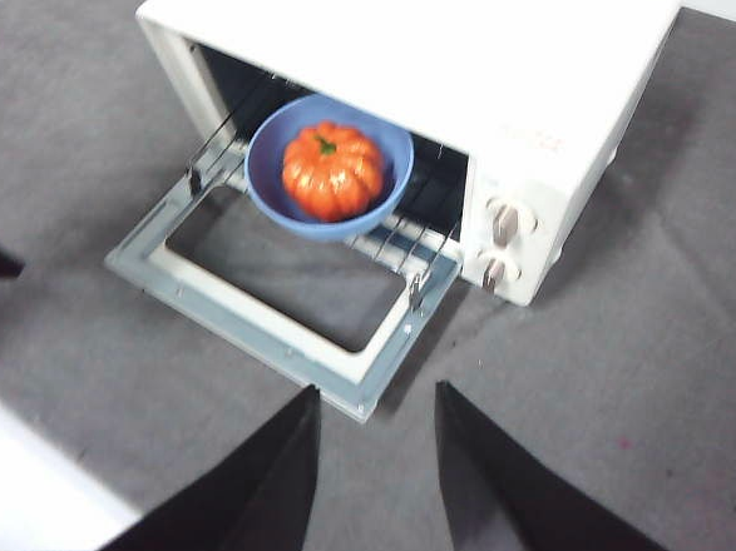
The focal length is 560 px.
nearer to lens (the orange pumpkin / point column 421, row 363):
The orange pumpkin.
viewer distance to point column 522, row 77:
37.5 cm.
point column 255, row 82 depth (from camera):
55.8 cm.
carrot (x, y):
Not visible.
